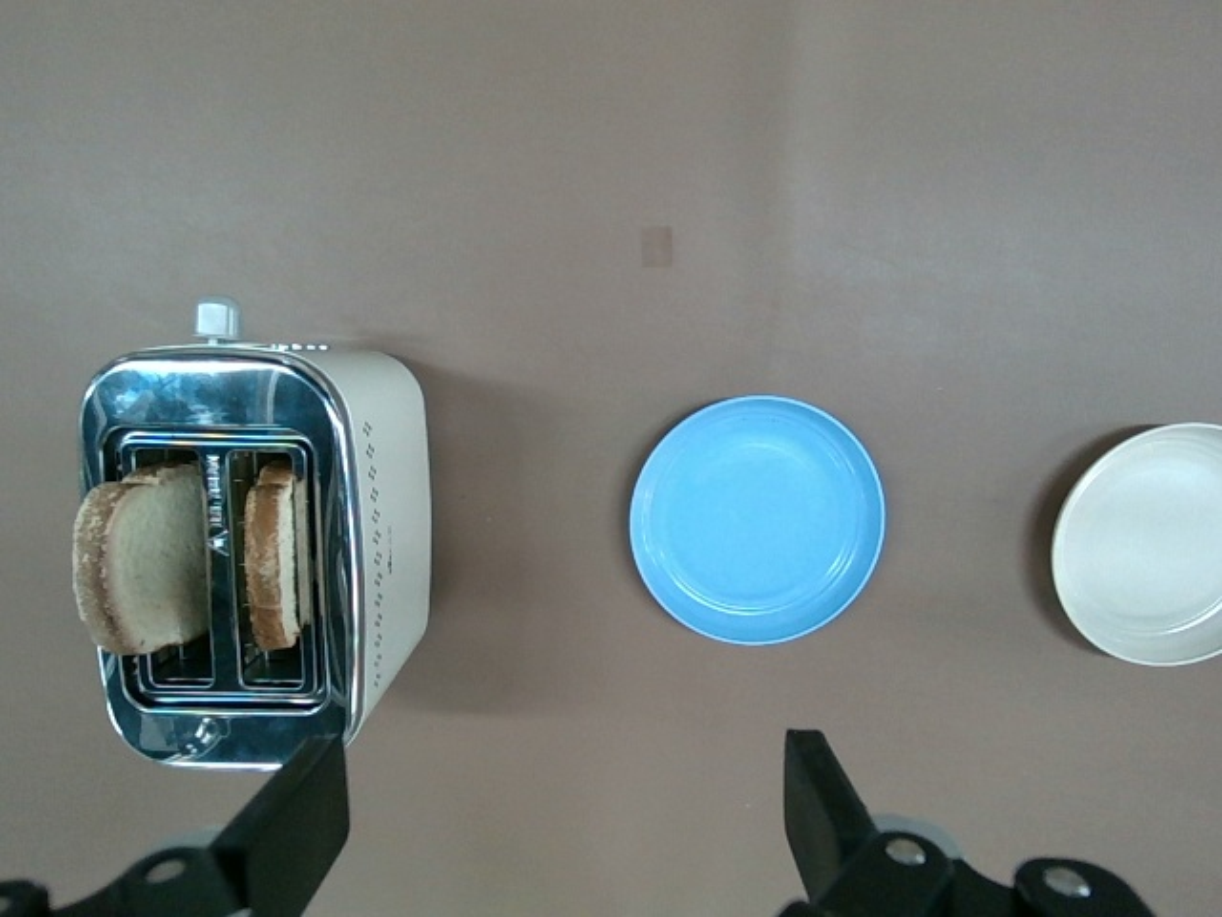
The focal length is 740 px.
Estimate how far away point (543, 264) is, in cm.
56.5
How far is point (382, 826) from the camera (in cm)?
63.9
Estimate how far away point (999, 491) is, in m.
0.59
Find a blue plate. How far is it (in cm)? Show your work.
Pixel: (757, 520)
Opposite edges: (631, 519), (883, 519)
Size in pixels = 883 - 631 = 252 px
Actual size ~ 19.8 cm
Depth = focal length * actual size / size in pixels = 740 * 19.8 / 252 = 58.1 cm
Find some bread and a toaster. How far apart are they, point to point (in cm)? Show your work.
Bread: at (138, 533), depth ~ 38.8 cm
Toaster: at (218, 402), depth ~ 39.9 cm
Gap in the image plane ~ 8.0 cm
Depth gap = 39.9 - 38.8 = 1.1 cm
Distance = sqrt(gap in the image plane**2 + depth gap**2) = sqrt(8.0**2 + 1.1**2) = 8.1 cm
